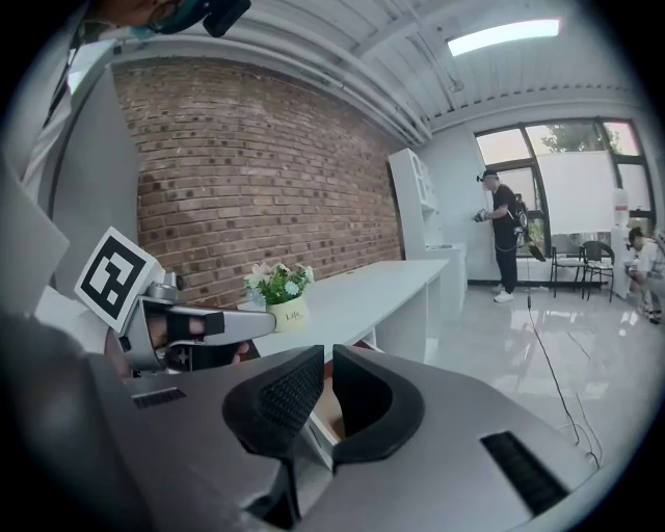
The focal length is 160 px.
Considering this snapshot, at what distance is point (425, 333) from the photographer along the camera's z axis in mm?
833

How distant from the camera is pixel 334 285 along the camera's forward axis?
0.840 m

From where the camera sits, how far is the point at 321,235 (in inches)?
40.75

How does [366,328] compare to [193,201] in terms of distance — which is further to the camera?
[193,201]

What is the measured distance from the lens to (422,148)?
2.167m

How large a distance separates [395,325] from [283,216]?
987 mm

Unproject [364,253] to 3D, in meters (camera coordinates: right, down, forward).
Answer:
(0.278, -0.114, 1.316)

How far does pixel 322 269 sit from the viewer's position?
104.1cm

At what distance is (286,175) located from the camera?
864 millimetres

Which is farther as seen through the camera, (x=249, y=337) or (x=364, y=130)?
(x=364, y=130)

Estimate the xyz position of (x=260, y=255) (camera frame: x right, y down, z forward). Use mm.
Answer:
(-375, -60, 784)

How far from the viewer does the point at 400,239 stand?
1759mm

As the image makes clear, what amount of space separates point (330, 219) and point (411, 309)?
2.616ft

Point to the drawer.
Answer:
(328, 414)

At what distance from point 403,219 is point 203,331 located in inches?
73.20

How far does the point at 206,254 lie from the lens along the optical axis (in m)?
0.616

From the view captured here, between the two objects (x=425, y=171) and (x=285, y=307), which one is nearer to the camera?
(x=285, y=307)

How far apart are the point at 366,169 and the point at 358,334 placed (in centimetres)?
151.4
